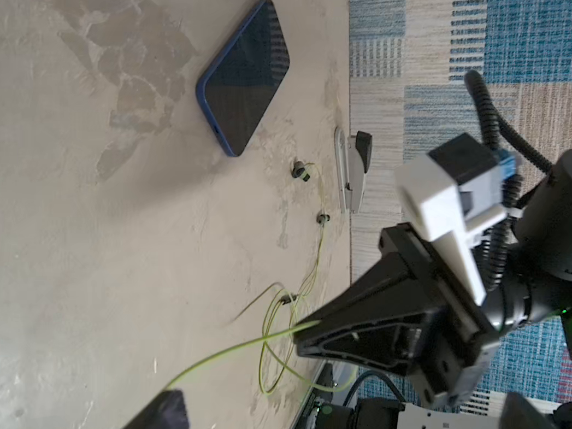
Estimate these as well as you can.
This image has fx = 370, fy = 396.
Operator: Work out how far the spot at 528,20 is from the camera's viewpoint. Use cm.
Robot: 52.5
Operator: Which one is closer to the lens, the spot at 88,237 or the spot at 19,70, in this image?
Robot: spot at 19,70
Operator: Is the spot at 4,283 farther from the camera than the spot at 166,362, or is it the other way around?
Robot: spot at 166,362
Operator: Say the depth of the spot at 9,340. Use cm.
Robot: 18.5
Operator: At what distance from the camera does the spot at 123,236 appear in cm?
Robot: 23.3
Operator: In the actual world, the spot at 528,20 is how far from the spot at 88,237 in cm?
Robot: 65.8
Operator: What distance is there between the spot at 4,283 and the spot at 123,236 in cm?
Robot: 6.0
